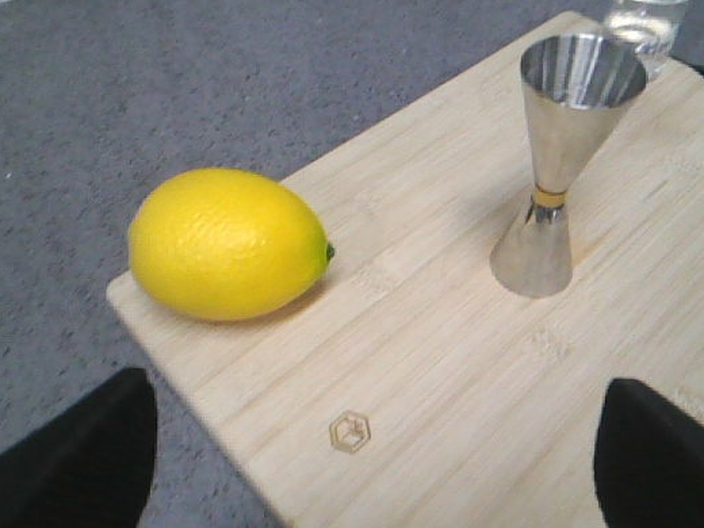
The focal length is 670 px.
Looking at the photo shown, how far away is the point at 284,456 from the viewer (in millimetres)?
273

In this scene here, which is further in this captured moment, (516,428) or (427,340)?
(427,340)

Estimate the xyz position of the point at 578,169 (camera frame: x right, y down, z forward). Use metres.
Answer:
(0.093, -0.039, 0.269)

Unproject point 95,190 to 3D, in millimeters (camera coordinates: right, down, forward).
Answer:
(-150, -44, 400)

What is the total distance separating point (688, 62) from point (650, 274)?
9.04 inches

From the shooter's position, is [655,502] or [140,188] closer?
[655,502]

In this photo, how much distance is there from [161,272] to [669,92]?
0.34 meters

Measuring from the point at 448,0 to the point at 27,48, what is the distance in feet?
1.05

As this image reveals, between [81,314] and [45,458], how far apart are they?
277 millimetres

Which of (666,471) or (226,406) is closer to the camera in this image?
(666,471)

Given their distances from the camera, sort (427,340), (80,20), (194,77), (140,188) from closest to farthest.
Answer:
(427,340), (140,188), (194,77), (80,20)

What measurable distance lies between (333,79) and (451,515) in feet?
1.02

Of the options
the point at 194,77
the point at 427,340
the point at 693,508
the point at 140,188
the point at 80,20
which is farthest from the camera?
the point at 80,20

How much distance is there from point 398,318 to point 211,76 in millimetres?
253

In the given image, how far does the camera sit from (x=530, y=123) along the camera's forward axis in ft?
0.85

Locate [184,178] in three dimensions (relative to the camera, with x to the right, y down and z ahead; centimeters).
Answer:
(-7.2, -3.7, 29.1)

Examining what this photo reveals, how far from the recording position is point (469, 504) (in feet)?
0.85

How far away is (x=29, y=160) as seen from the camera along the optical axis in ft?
1.37

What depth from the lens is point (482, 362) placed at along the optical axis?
0.975 ft

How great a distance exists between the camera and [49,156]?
16.52 inches

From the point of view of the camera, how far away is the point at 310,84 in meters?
0.46

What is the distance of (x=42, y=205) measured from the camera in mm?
393

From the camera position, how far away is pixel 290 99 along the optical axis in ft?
1.49
